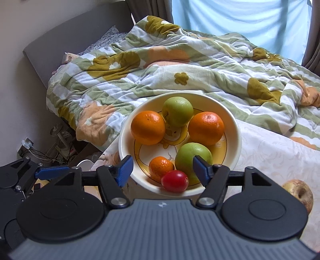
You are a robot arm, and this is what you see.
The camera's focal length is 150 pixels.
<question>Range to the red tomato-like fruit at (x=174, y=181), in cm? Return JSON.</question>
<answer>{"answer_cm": 16.5}</answer>
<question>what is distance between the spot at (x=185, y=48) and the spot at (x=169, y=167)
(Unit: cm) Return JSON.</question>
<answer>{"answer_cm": 68.5}</answer>
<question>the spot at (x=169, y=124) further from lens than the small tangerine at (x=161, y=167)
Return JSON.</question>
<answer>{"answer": true}</answer>
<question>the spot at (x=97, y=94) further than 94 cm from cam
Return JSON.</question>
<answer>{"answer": false}</answer>
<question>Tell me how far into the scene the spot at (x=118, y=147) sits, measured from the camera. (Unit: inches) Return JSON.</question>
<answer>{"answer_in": 8.8}</answer>
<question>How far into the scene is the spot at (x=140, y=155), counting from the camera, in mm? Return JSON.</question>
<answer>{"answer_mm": 240}</answer>
